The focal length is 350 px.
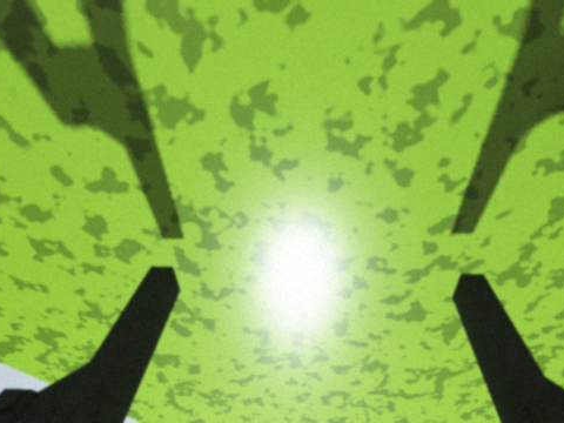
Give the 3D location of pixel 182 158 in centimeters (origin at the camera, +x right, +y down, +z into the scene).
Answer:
(-2.9, -1.6, 10.4)

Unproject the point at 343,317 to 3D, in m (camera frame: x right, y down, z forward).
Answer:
(0.026, 0.044, 0.143)

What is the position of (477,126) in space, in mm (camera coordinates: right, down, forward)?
(54, -23, 92)

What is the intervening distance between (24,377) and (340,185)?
7.44 inches

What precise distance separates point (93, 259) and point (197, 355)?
0.066 m

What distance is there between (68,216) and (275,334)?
90mm

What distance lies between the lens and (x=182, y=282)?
13.6 centimetres

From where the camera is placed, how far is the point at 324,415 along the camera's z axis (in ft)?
0.633

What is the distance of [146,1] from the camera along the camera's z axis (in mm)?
82

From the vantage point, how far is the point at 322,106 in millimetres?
92

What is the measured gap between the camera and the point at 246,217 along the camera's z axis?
116 mm

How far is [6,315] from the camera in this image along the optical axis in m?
0.153

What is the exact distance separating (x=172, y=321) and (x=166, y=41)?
4.31 inches

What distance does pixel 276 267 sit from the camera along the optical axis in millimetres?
128

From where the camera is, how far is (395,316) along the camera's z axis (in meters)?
0.141

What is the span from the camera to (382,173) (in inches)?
4.04

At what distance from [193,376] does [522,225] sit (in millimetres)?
159
